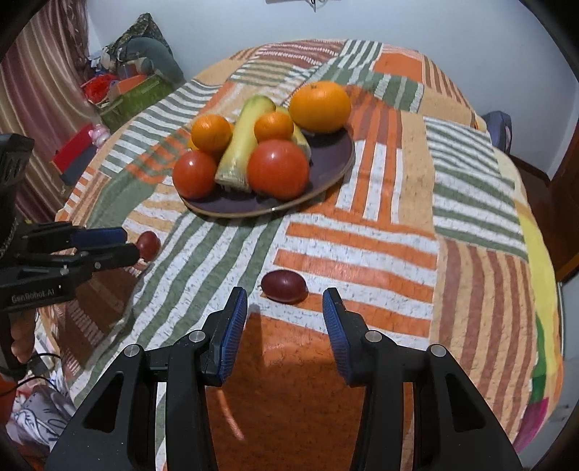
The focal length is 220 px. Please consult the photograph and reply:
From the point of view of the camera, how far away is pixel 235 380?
0.104 metres

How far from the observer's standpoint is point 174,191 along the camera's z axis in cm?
23.3

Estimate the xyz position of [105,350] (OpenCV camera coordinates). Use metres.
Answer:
(-0.141, 0.087, 0.118)

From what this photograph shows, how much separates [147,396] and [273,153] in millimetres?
162

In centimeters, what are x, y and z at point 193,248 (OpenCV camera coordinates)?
(-7.4, 0.7, 17.6)

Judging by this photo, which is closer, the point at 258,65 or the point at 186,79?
the point at 258,65

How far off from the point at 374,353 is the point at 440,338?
0.084m

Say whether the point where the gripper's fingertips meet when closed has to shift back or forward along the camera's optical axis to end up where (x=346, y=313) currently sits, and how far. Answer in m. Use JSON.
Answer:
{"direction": "back", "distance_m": 0.035}

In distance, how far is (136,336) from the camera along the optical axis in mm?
129

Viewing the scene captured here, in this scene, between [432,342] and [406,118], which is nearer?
[432,342]

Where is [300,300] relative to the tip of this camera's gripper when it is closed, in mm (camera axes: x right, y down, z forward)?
(10, 1, 5)

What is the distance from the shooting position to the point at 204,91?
1.283 feet

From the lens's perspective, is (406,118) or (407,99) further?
(407,99)

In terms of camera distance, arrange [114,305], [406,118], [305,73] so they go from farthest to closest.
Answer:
[305,73] → [406,118] → [114,305]

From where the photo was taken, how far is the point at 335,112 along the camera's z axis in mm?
195

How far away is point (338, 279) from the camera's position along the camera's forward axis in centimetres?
13.9

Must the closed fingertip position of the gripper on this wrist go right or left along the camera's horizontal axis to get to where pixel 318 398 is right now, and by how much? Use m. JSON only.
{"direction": "right", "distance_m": 0.018}

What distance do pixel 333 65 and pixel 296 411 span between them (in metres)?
0.562

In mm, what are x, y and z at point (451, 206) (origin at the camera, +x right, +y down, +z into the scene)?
(159, -32, 167)

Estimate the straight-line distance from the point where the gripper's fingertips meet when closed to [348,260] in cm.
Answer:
5.1

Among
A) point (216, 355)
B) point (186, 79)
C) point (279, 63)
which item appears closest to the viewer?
point (216, 355)

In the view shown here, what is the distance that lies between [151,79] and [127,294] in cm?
163.6

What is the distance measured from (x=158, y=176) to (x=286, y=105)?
219mm

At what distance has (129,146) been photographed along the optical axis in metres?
0.319

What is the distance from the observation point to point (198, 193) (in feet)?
0.625

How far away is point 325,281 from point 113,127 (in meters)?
1.779

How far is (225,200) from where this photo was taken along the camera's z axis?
20.3cm
